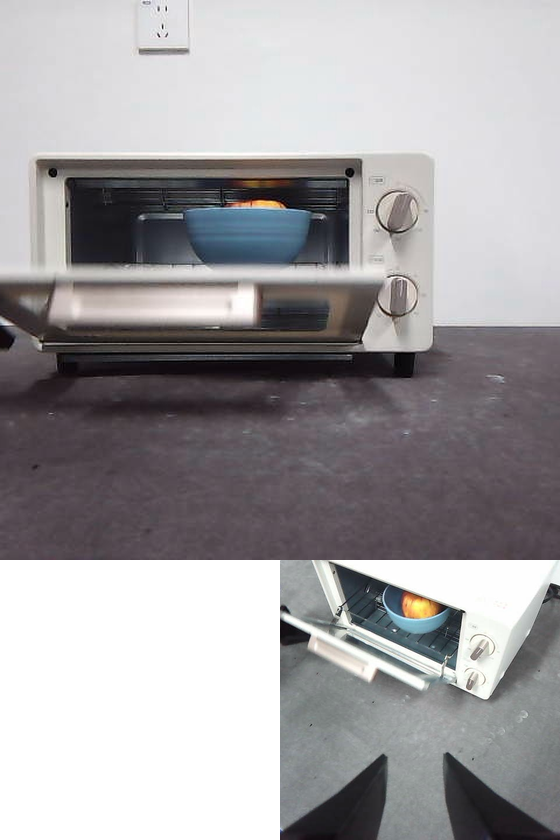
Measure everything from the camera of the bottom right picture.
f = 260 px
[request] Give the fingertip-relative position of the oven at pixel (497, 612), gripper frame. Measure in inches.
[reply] 4.1 inches right, then 2.1 inches up, then 9.8 inches forward.
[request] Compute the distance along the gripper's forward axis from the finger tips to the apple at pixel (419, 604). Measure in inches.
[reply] Around 13.1 inches.
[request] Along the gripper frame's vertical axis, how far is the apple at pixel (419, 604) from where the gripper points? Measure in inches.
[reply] 2.4 inches up.
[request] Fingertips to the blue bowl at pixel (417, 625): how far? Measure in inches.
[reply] Around 13.1 inches.
